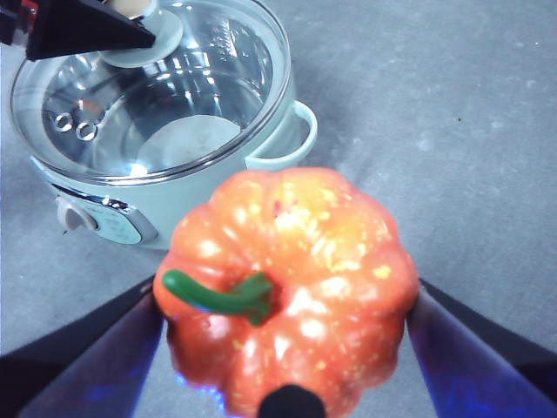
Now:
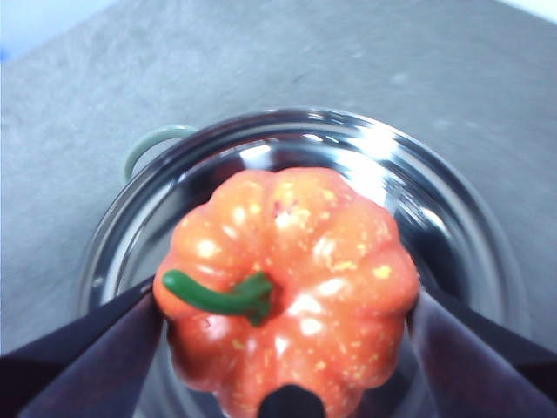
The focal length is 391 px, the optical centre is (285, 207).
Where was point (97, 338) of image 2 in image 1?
on the gripper
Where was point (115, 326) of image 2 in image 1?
on the gripper
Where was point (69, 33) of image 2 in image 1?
out of view
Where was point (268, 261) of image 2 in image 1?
moved
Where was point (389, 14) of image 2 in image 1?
out of view
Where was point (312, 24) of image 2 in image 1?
out of view
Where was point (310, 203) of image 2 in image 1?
moved
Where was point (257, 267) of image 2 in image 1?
moved
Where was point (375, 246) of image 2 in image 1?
moved
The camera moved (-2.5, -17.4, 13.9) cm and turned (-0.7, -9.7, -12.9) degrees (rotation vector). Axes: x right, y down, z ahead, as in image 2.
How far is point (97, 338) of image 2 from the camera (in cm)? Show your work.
Same point in image 1: it moves with the camera, so can't triangulate
Depth by eye ≈ 9.1 cm
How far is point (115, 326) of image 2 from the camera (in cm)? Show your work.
Same point in image 1: it moves with the camera, so can't triangulate
Depth by eye ≈ 9.8 cm
